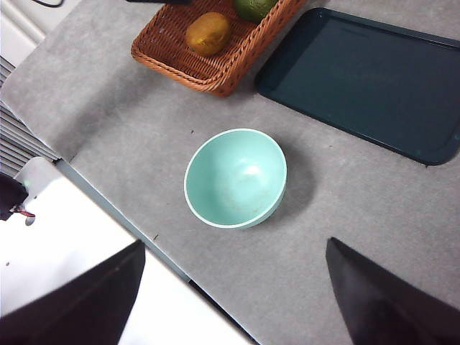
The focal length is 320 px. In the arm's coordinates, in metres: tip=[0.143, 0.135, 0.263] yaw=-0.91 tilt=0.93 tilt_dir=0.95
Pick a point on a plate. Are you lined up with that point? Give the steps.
Plate: pixel (359, 72)
Spot straight below the gripper: (321, 312)
Offset right in the image ~ 0.084 m
Offset up in the image ~ 0.282 m
Image right, in the arm's axes = (cos(yaw), sin(yaw)) = (cos(-0.91), sin(-0.91)) = (0.614, -0.790)
Image up, in the arm's axes = (-sin(yaw), cos(yaw)) = (0.790, 0.614)
Move = offset right * image right + offset up * image up = 0.084 * (0.614, -0.790) + 0.282 * (0.790, 0.614) = (0.274, 0.107) m
Goal = tip + move = (0.143, 0.135) + (0.274, 0.107) = (0.417, 0.242) m
Length of the move = sqrt(0.274**2 + 0.107**2) = 0.294 m
Lined up (within 0.02 m)? 0.294 >= 0.02, so no
